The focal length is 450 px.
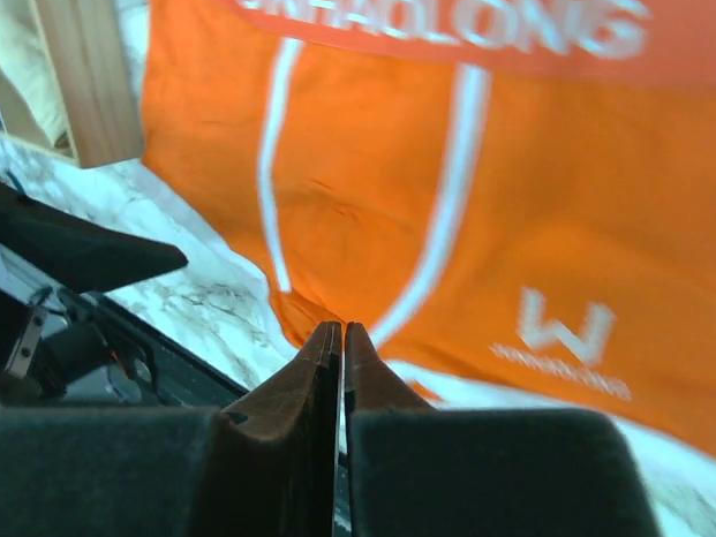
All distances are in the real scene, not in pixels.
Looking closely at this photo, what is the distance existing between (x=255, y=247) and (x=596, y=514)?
295 mm

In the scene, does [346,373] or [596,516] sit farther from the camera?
[346,373]

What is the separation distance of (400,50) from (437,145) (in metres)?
0.043

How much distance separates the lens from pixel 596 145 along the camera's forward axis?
0.162 meters

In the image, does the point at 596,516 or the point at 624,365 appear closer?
the point at 596,516

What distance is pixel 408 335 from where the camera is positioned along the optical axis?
0.252 m

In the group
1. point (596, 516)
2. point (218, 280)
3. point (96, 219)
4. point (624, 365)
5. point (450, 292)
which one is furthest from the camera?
point (96, 219)

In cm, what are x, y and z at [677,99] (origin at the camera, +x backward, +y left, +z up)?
(-14.5, -10.4, 5.5)

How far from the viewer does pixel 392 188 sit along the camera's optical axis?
8.57 inches

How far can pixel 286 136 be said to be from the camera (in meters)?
0.248

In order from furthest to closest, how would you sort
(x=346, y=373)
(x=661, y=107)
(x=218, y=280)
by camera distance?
(x=218, y=280), (x=661, y=107), (x=346, y=373)

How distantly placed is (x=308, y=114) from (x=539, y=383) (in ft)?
0.584

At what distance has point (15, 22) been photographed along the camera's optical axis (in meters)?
0.294

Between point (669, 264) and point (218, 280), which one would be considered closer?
point (669, 264)

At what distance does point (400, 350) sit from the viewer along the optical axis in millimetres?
261

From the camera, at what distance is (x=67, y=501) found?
29mm

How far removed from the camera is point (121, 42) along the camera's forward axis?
1.016ft

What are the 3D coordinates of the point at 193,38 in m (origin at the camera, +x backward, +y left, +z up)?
(-0.264, 0.096, 0.135)

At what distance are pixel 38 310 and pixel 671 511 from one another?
1.125ft

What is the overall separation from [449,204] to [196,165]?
0.190 meters

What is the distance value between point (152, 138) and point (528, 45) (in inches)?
10.76

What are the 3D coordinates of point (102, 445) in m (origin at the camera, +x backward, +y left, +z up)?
(-0.031, 0.018, -0.012)

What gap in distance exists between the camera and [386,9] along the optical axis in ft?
0.615
